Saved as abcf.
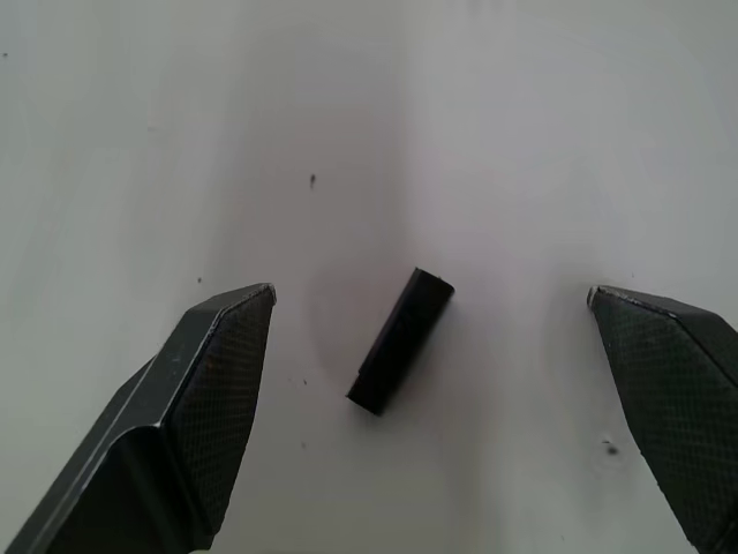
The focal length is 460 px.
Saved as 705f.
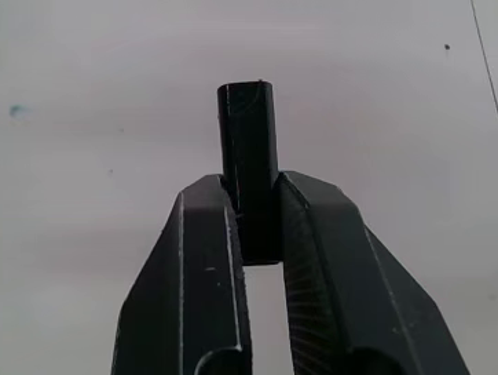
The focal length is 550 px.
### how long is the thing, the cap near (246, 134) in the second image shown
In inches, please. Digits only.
1.3

